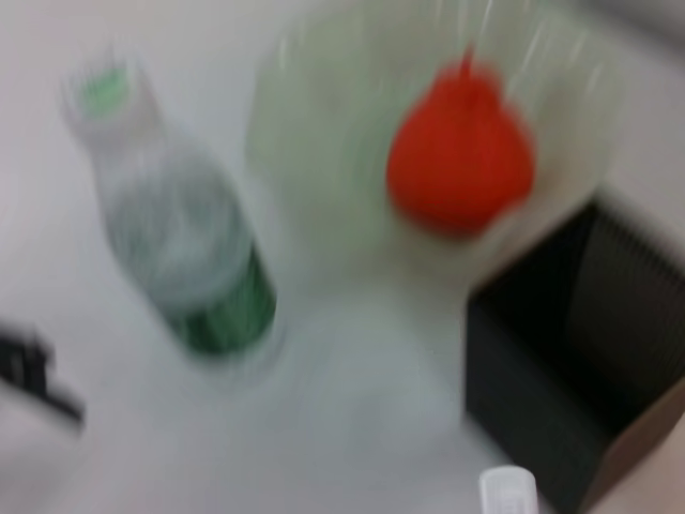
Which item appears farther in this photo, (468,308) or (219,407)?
(219,407)

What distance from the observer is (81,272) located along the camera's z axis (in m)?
0.428

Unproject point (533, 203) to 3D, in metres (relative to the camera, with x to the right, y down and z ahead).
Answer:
(0.105, -0.031, 0.373)

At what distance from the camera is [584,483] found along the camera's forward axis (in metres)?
0.244

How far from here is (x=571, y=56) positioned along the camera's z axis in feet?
1.340

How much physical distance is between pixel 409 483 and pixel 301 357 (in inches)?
3.64

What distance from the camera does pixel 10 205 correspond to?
0.471m

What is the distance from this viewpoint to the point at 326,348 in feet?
1.213

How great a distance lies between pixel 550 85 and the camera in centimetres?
41.4

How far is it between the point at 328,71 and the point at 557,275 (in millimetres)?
233

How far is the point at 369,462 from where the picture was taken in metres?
0.331

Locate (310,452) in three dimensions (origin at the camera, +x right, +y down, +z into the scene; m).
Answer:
(-0.020, 0.101, 0.338)

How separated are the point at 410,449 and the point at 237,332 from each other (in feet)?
0.349

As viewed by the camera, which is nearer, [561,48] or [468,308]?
[468,308]

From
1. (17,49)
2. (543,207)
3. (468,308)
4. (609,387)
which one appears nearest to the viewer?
(468,308)

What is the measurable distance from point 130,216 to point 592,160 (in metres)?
0.264

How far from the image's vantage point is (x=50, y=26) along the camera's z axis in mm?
582

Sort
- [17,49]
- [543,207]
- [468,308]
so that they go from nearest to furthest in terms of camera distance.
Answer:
[468,308] < [543,207] < [17,49]

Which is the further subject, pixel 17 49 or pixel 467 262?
pixel 17 49

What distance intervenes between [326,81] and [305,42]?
0.097 feet

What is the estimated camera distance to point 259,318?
1.101 ft

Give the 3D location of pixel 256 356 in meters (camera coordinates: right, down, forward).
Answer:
(-0.051, 0.053, 0.352)

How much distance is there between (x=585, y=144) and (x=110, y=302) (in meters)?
0.306
